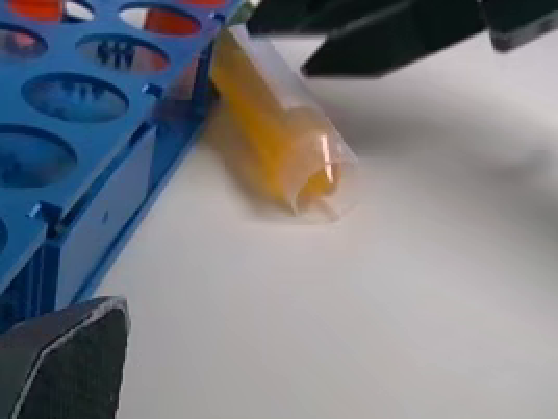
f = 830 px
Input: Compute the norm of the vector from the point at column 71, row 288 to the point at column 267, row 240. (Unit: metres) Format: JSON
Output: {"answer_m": 0.102}
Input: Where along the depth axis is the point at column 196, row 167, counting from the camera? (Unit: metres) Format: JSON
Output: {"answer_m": 0.298}
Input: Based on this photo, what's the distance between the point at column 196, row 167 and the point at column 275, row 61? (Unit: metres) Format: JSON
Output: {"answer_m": 0.055}
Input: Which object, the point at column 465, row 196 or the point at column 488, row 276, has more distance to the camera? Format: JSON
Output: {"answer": "point at column 465, row 196"}
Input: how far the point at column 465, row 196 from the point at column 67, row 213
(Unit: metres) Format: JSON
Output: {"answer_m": 0.209}
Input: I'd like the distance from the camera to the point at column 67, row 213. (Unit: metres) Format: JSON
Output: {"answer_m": 0.162}
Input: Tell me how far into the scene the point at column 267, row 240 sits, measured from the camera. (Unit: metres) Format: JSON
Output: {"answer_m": 0.275}
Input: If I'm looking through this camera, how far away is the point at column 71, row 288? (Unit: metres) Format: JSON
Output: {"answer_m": 0.182}
